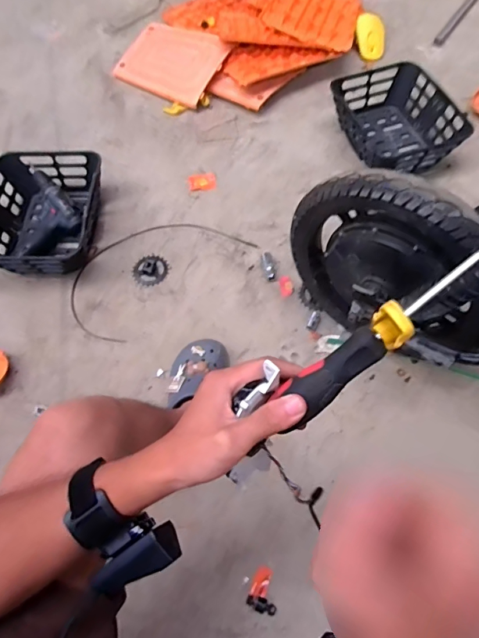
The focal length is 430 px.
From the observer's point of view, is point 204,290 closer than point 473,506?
No

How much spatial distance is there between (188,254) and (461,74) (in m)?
1.010

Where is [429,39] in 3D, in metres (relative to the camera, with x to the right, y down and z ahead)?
(0.613, -0.899, 1.368)

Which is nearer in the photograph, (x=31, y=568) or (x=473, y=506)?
(x=31, y=568)

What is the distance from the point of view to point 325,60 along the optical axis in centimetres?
125.0

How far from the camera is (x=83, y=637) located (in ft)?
1.174

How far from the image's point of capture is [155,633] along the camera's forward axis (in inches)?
27.00

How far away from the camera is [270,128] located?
1.201 m

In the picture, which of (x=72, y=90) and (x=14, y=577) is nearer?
(x=14, y=577)

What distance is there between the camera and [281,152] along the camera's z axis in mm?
1162

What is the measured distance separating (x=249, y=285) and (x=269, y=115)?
0.568m

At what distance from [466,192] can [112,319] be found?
94.4 centimetres

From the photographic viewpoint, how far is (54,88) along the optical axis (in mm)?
1291

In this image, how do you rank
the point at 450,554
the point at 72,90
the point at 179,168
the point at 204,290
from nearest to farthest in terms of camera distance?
the point at 450,554 → the point at 204,290 → the point at 179,168 → the point at 72,90

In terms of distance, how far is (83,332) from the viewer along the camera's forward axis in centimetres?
94.2

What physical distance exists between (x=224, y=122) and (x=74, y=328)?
2.361 ft

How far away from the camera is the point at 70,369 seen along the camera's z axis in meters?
0.900

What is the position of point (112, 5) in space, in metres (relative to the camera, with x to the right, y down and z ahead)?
(-0.447, -1.102, 1.495)

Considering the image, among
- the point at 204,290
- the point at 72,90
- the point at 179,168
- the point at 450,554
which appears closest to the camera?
the point at 450,554

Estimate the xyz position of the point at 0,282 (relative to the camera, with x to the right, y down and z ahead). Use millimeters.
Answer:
(-557, -85, 992)

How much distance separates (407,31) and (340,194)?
1134mm

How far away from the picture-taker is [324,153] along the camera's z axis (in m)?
1.146

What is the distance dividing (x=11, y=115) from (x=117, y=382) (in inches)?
36.04
